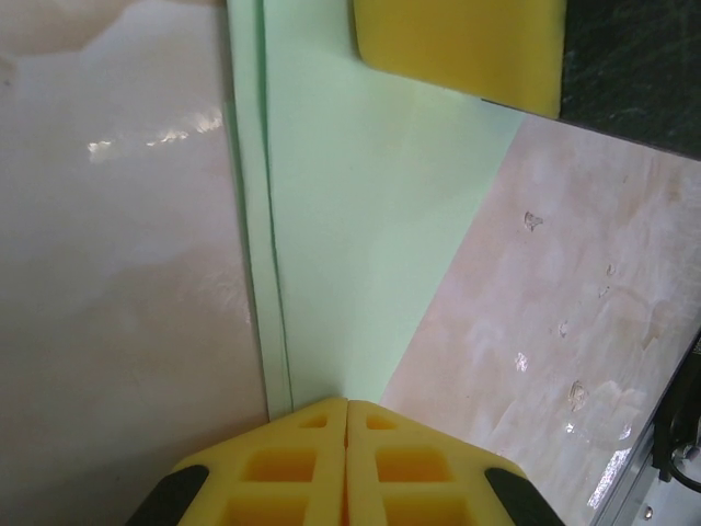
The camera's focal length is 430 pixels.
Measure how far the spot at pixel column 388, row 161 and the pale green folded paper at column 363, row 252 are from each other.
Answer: Around 2.0cm.
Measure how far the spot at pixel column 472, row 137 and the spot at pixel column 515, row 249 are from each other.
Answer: Around 4.2cm.
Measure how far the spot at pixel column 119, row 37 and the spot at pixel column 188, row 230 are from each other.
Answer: Around 2.7cm.
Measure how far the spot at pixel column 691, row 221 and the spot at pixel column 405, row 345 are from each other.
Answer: Around 26.9cm.
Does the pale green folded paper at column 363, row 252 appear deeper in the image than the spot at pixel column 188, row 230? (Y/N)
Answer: Y.
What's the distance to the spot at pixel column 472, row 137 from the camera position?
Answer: Around 10.8cm.
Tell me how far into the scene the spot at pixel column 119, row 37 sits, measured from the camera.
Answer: Around 5.6cm.
